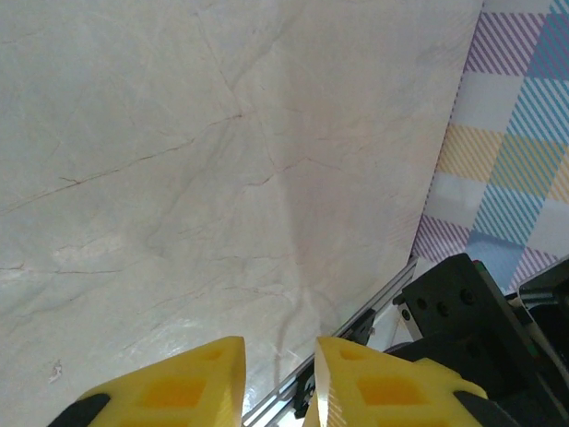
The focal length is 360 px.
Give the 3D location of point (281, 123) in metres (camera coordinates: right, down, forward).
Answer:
(-0.002, -0.060, 0.242)

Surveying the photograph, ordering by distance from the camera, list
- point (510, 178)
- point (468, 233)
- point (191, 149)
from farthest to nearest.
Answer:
point (468, 233), point (510, 178), point (191, 149)

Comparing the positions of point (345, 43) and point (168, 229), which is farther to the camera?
point (345, 43)

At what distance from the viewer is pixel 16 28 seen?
115 mm

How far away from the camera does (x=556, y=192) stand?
0.58m

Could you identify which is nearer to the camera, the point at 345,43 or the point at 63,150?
the point at 63,150

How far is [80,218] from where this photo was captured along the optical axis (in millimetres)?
152

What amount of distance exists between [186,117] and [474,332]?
0.519 feet

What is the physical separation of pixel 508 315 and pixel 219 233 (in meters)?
0.16

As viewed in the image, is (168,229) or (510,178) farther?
(510,178)

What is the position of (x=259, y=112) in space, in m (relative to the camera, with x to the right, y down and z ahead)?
(-0.015, -0.061, 0.222)

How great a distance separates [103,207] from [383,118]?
29.7cm

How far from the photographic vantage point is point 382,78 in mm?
342

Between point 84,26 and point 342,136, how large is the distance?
0.22 m

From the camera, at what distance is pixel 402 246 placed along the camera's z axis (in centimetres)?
61.0

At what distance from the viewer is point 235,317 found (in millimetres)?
275

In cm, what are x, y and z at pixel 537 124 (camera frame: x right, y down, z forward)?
(39.7, -13.9, 57.3)

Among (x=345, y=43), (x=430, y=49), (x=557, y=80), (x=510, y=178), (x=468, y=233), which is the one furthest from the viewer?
(x=468, y=233)

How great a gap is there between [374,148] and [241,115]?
209 mm

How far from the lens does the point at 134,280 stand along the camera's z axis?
0.609 ft

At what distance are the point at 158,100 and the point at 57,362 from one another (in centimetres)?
13.1

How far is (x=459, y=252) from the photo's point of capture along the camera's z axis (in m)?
0.69

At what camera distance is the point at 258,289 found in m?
0.29
